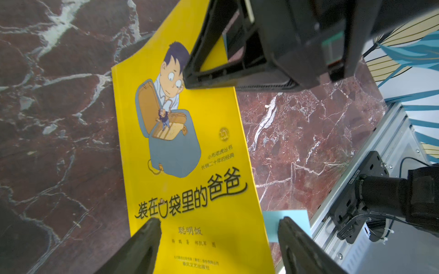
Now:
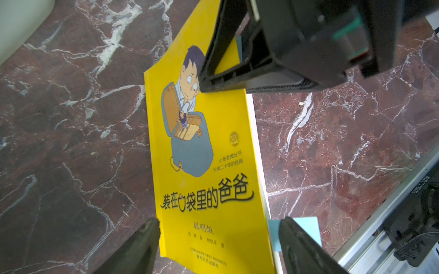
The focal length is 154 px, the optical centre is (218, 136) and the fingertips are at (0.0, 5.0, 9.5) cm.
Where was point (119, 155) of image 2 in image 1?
[69, 155]
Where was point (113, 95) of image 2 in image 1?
[61, 84]
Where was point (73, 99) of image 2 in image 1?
[2, 84]
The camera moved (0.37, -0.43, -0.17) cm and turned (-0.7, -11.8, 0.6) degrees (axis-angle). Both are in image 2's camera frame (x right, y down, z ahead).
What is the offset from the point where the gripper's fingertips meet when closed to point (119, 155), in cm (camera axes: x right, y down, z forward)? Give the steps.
Same point in image 1: (69, 155)
Lens distortion: small
Without the rotation = (69, 155) rotated by (0.7, 11.8, -0.6) degrees = (121, 152)
Shift in y = 152 - 155 = -3 px, too small to triangulate
Estimated depth ~ 19.5 cm
Right of the camera ~ -12.7 cm
Down from the camera ~ 2.2 cm
From the fingertips = (right, down, depth) - fingertips = (-12.7, 2.2, 19.5) - (0.0, 5.0, 9.5) = (-12.7, -2.8, 10.0) cm
Would closing now pinch that exact spot? no
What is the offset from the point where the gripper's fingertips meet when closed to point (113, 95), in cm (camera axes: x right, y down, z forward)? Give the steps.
Same point in image 1: (61, 84)
Lens distortion: small
Without the rotation = (61, 84) rotated by (0.7, 11.8, -0.6) degrees = (114, 92)
Shift in y = 92 - 95 = -3 px, too small to triangulate
Estimated depth ~ 20.2 cm
Right of the camera ~ -13.9 cm
Down from the camera ~ -5.1 cm
From the fingertips = (right, down, depth) - fingertips = (-13.9, -5.1, 20.2) - (0.0, 5.0, 9.5) = (-13.9, -10.1, 10.7) cm
Would closing now pinch that exact spot? no
